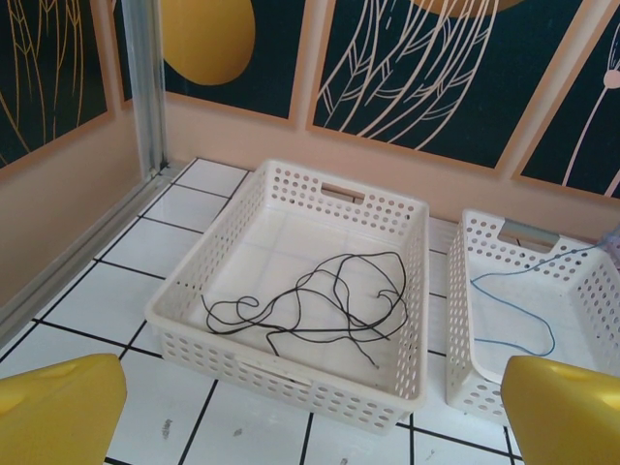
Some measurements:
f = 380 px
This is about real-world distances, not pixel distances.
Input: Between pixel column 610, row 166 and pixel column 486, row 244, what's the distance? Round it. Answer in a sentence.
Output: Measured in 3D, the distance from pixel column 610, row 166 to pixel column 486, row 244 is 0.23 m.
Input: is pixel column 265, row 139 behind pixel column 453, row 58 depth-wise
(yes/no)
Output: Yes
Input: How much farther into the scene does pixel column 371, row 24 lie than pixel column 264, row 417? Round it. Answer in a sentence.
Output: Pixel column 371, row 24 sits deeper in the scene than pixel column 264, row 417, by 0.17 m.
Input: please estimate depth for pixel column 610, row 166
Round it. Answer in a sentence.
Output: In this image, the depth of pixel column 610, row 166 is roughly 0.59 m.
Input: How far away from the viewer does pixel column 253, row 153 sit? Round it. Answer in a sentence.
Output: From the lens, pixel column 253, row 153 is about 0.69 m away.
